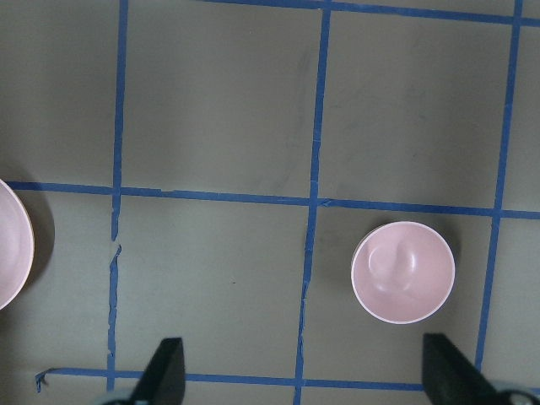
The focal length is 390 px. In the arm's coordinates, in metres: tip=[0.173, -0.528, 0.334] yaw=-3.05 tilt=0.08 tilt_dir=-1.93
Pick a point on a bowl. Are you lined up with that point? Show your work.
Bowl: pixel (403, 266)
Spot straight below the gripper: (274, 242)
Offset right in the picture ~ 0.163 m
Offset up in the picture ~ -0.036 m
Picture right, in the arm's axes = (cos(yaw), sin(yaw)) = (cos(-3.05), sin(-3.05)) = (-0.996, -0.091)
Picture up, in the arm's axes = (-sin(yaw), cos(yaw)) = (0.091, -0.996)
Move = offset right * picture right + offset up * picture up = 0.163 * (-0.996, -0.091) + (-0.036) * (0.091, -0.996) = (-0.166, 0.021) m
Goal = tip + move = (0.173, -0.528) + (-0.166, 0.021) = (0.007, -0.507) m
Length of the move = sqrt((-0.166)**2 + 0.021**2) = 0.167 m
Lined up (within 0.02 m)? 0.167 >= 0.02, so no
